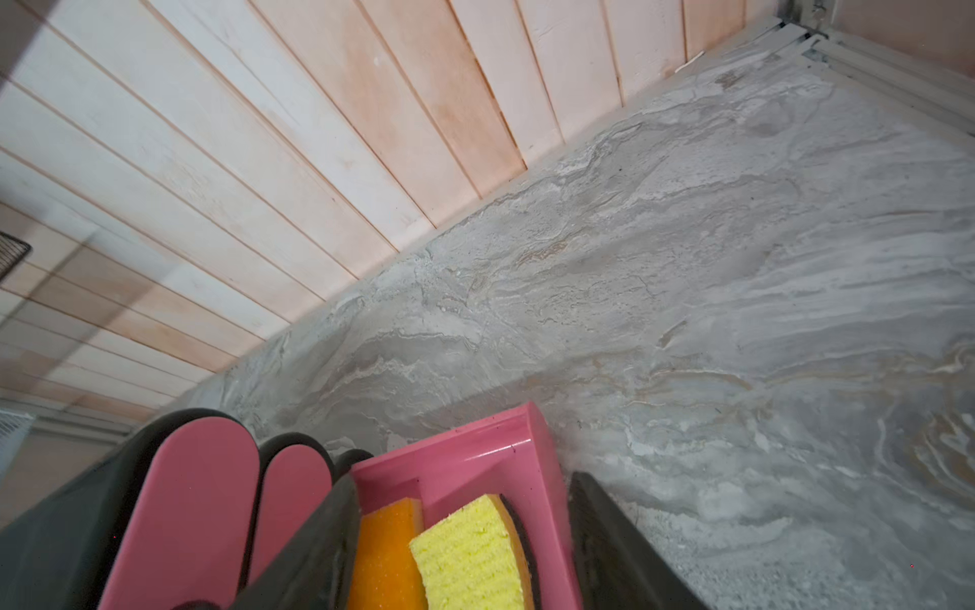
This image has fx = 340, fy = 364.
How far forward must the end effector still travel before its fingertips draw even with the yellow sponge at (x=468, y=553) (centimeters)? About 5.6 centimeters along the axis.
